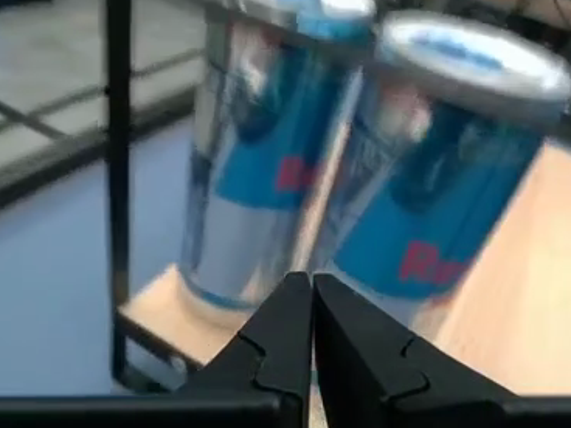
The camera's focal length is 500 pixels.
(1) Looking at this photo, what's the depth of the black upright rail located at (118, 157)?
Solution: 6.8 inches.
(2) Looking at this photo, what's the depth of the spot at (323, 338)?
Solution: 3.5 inches.
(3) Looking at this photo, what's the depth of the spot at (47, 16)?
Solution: 110.2 inches.
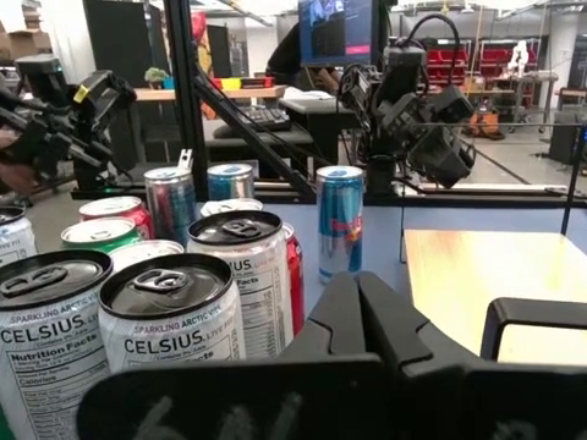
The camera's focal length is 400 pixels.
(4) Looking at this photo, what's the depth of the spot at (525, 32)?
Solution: 185.9 inches.
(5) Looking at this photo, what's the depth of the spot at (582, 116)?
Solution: 182.5 inches.
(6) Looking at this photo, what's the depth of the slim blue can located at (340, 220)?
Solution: 17.6 inches.
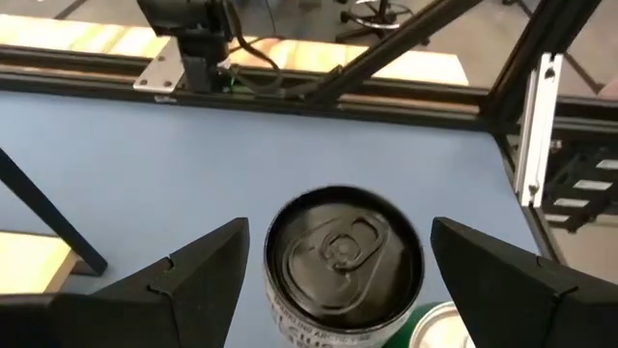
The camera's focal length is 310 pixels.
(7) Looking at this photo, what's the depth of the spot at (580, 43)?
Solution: 92.2 inches.
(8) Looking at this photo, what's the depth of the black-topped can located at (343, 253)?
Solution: 4.3 inches.
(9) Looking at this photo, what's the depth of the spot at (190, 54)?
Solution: 14.1 inches.
